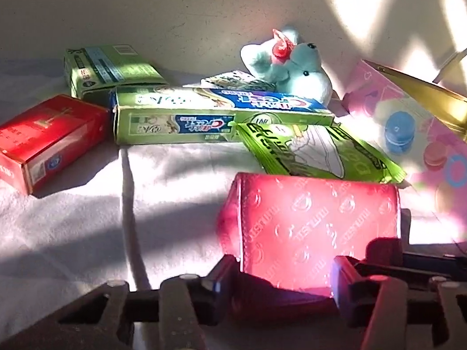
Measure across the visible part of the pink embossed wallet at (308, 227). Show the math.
Physical size ≈ 6.5 cm
Opposite edges: (302, 313), (312, 178)
Size in pixels = √((312 - 302)² + (313 - 178)²) = 135 px
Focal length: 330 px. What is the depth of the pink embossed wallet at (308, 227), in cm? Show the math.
Distance from the camera = focal length × physical size / size in pixels = 330 × 6.5 / 135 = 15.9 cm
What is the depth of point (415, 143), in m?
0.30
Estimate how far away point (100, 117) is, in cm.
20.0
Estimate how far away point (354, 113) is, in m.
0.41
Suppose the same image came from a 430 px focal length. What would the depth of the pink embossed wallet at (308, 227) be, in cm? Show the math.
Distance from the camera = focal length × physical size / size in pixels = 430 × 6.5 / 135 = 20.7 cm
